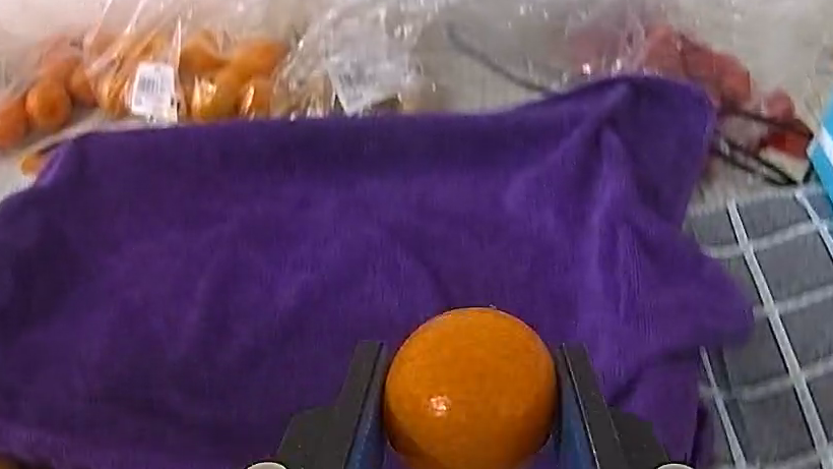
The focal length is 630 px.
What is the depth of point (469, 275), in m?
0.288
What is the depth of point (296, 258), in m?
0.303
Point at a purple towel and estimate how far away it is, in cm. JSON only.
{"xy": [180, 291], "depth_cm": 29.1}
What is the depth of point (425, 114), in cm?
33.5
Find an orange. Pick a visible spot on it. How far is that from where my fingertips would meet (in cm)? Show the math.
Where the fingertips would meet: pixel (476, 375), depth: about 12.9 cm
Orange: pixel (472, 378), depth: about 9.9 cm
Forward = object depth - fingertip depth = 9.9 - 12.9 = -3.0 cm
Right of the fingertips: about -0.1 cm
Down from the fingertips: about -0.8 cm
Straight-line distance = sqrt(forward^2 + right^2 + down^2) = sqrt((-3.0)^2 + (-0.1)^2 + (-0.8)^2) = 3.1 cm
